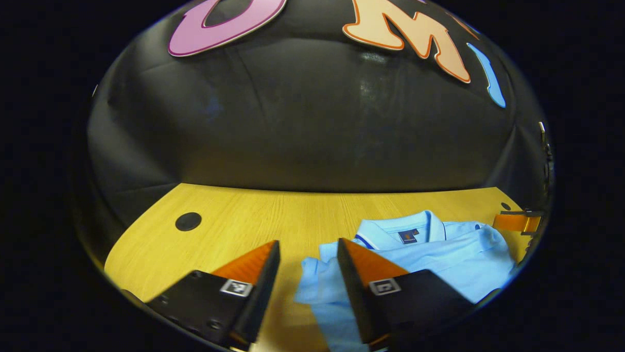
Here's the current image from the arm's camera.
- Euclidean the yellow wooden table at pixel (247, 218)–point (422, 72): 16.8 in
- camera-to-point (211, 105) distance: 9.2 in
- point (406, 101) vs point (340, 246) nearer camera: point (340, 246)
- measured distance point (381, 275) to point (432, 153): 12.4 in
